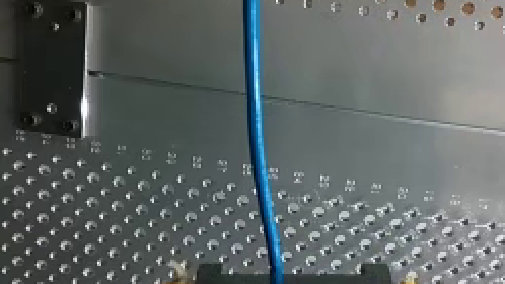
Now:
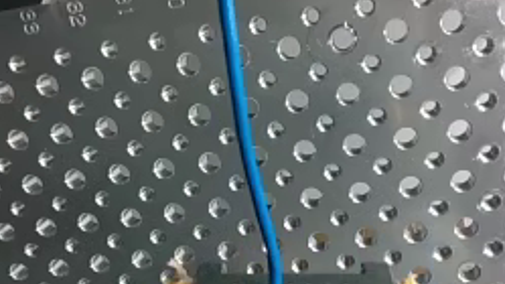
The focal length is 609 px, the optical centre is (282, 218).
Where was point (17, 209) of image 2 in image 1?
[29, 228]
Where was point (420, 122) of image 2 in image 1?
[245, 243]
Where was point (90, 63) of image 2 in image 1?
[94, 170]
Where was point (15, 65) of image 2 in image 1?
[55, 159]
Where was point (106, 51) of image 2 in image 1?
[104, 167]
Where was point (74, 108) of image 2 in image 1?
[78, 188]
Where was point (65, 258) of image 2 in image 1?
[47, 260]
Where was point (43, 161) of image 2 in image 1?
[53, 208]
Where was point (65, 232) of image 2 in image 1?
[52, 247]
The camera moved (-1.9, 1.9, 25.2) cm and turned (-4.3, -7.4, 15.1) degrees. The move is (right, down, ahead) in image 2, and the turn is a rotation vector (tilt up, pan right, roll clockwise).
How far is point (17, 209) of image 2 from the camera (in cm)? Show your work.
Match in image 1: (29, 228)
Lens distortion: small
With the camera's turn undone = (29, 228) rotated by (4.3, 7.4, -15.1) degrees = (121, 236)
Parallax in x = 121 - 17 = 104 px
Pixels from centre = 121 - 282 = -161 px
Depth = (focal length · move right - pixels from centre · move ahead) / parallax = (609 · (-1.9) - (-161) · 25.2) / 104 = (-1157.1 - (-4057.2)) / 104 = 2900.1 / 104 = 27.9 cm
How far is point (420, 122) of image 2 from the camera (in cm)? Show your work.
Match in image 1: (245, 243)
Lens distortion: small
With the camera's turn undone = (245, 243) rotated by (4.3, 7.4, -15.1) degrees = (325, 196)
Parallax in x = 325 - 420 = -95 px
Pixels from centre = 325 - 282 = 43 px
Depth = (focal length · move right - pixels from centre · move ahead) / parallax = (609 · (-1.9) - 43 · 25.2) / (-95) = (-1157.1 - 1083.6) / (-95) = -2240.7 / (-95) = 23.6 cm
